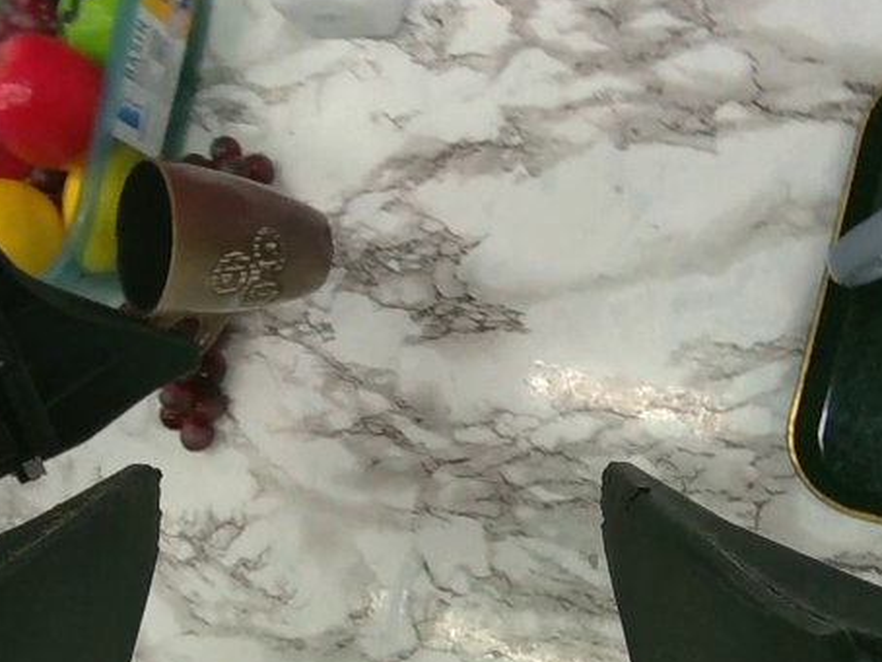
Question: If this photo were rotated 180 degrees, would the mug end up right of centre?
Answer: yes

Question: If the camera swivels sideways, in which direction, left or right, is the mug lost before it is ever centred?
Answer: right

